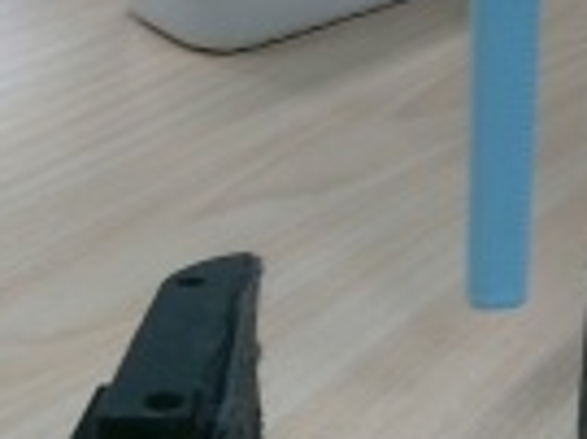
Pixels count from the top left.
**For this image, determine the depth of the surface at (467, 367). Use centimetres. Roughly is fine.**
Approximately 22 centimetres

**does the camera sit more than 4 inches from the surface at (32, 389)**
Yes

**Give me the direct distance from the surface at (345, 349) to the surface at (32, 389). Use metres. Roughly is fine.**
Approximately 0.07 metres

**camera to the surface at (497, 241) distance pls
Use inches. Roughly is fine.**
Approximately 7 inches

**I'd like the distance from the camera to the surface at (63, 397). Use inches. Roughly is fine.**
Approximately 8 inches

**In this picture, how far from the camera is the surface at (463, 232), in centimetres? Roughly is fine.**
Approximately 26 centimetres

